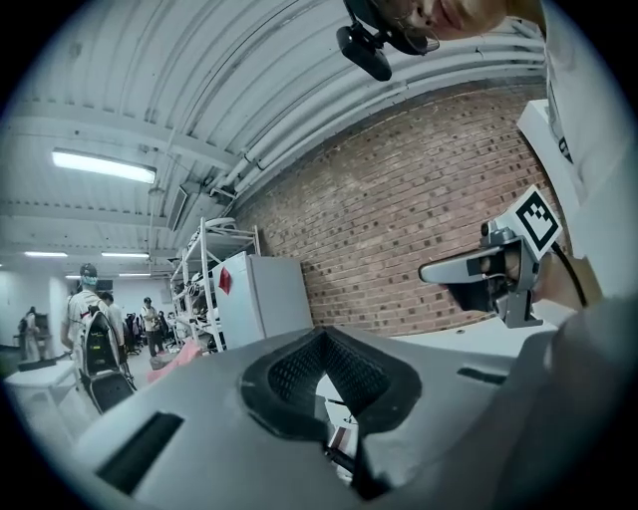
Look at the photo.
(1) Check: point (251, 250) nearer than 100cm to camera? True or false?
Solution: false
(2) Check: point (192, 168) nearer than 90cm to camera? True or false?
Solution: false
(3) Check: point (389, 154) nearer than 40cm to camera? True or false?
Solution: false
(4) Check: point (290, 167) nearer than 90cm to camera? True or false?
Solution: false
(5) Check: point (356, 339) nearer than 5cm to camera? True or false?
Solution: false
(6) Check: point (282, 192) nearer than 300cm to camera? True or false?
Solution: true
